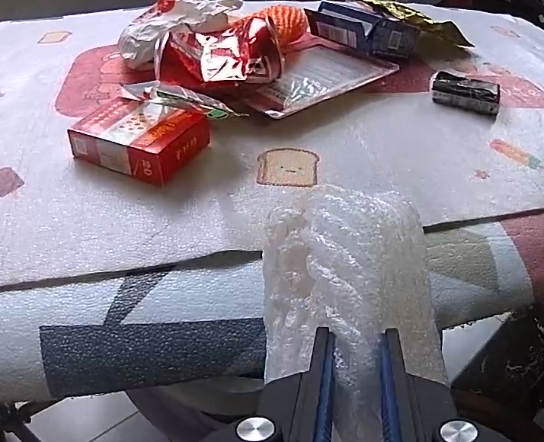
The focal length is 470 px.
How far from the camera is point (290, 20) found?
43.4 centimetres

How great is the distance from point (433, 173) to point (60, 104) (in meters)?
0.318

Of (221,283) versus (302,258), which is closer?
(302,258)

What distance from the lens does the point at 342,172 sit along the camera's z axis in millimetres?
307

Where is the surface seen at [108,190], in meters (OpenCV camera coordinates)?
(-0.106, -0.019, 0.289)

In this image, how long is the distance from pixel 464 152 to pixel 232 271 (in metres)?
0.207

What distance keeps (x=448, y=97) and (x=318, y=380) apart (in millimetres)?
356

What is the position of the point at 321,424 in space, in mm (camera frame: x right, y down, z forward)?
(8, 39, 84)

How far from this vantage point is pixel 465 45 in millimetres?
513

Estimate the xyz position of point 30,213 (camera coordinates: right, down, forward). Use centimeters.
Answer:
(-15.5, -0.4, 27.1)

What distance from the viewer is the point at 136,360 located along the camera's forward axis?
0.681ft

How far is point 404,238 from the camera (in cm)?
16.3

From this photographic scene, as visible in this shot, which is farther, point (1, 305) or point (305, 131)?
point (305, 131)

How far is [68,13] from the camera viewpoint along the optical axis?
109.8 centimetres

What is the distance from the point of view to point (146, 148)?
28.0 centimetres

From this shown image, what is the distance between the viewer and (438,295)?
23.8 cm

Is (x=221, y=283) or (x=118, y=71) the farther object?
(x=118, y=71)

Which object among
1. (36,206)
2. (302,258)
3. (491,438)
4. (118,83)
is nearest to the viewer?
(491,438)

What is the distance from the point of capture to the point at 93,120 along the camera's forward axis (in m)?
0.311

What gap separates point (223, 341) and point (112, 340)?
0.178 ft

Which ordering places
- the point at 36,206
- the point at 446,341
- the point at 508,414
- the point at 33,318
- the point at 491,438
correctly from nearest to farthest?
the point at 491,438
the point at 33,318
the point at 36,206
the point at 508,414
the point at 446,341

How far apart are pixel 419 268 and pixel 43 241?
0.687 feet
